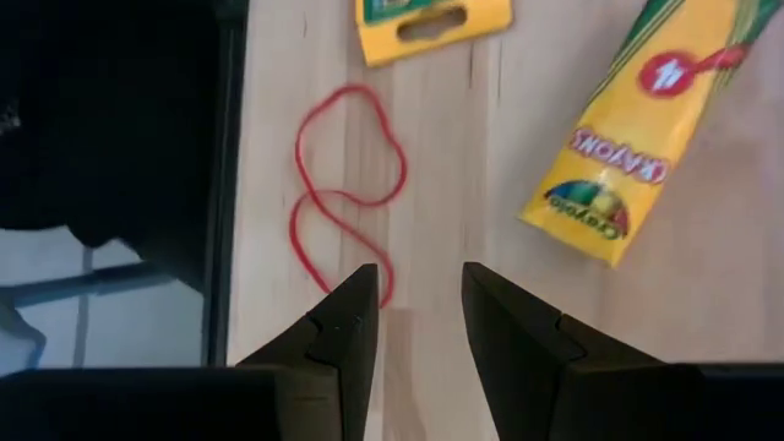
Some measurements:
[INFO] distance, fingertips to the yellow crayon box at [692, 36]: 113 mm
